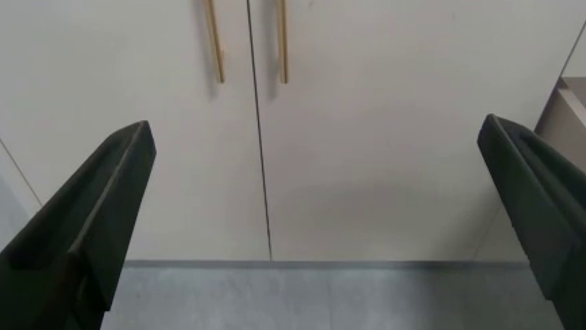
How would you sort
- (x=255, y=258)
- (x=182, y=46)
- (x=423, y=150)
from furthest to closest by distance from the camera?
1. (x=255, y=258)
2. (x=423, y=150)
3. (x=182, y=46)

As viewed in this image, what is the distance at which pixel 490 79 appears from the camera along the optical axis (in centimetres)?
58.7

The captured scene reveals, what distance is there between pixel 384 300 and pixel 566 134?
503mm

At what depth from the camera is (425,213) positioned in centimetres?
79.6

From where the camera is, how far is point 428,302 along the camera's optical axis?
935mm

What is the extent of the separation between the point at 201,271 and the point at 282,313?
0.206 metres

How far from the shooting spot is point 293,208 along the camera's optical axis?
779 millimetres

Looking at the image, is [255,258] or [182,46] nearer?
[182,46]

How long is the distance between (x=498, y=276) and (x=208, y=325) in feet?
2.103

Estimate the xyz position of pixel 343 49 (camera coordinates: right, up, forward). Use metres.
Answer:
(0.064, 0.147, 0.549)

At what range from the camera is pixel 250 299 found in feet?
3.070

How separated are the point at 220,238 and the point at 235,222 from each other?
0.062 metres

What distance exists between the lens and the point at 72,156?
2.221 ft

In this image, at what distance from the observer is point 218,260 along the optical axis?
896 mm

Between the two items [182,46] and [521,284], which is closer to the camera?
[182,46]

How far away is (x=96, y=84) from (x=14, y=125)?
0.164 m

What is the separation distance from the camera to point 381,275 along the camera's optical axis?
978mm

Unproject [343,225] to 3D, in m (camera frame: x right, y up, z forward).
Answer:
(0.094, -0.111, 0.818)

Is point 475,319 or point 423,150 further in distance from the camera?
point 475,319

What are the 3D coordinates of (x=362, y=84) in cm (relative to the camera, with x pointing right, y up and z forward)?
(9.4, 10.9, 58.9)

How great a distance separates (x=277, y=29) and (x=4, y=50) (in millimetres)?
353

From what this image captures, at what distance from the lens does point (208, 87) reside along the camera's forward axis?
58.7 cm

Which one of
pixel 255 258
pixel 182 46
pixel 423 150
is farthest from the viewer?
pixel 255 258
